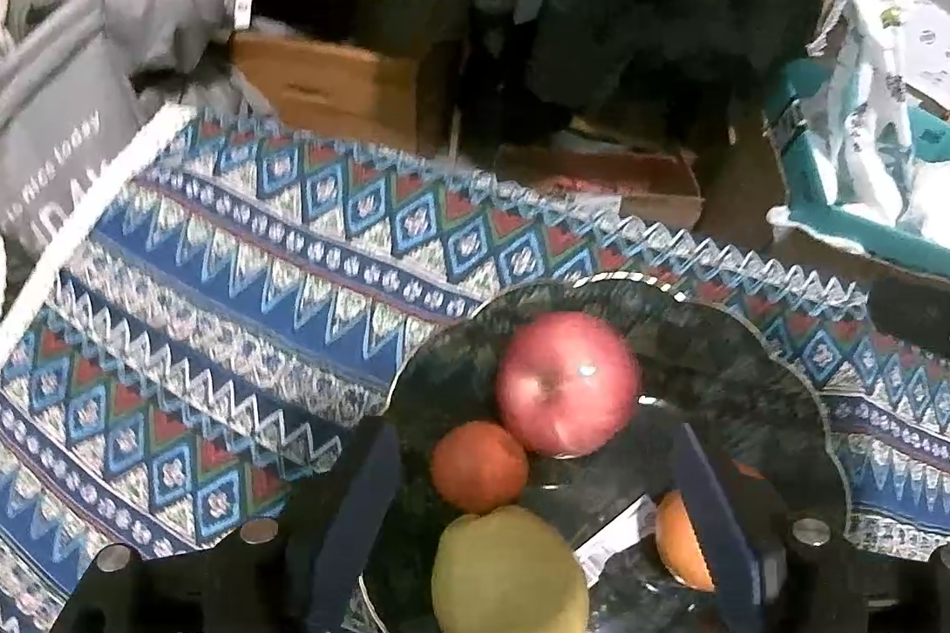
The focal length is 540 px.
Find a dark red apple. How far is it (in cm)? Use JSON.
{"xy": [567, 376], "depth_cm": 23.7}
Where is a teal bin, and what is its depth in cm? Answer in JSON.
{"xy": [804, 77], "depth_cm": 55.2}
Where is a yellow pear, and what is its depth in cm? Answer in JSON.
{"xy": [509, 588], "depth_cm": 18.9}
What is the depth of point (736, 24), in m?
0.498
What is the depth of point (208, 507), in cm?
23.1
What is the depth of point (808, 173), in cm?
47.8
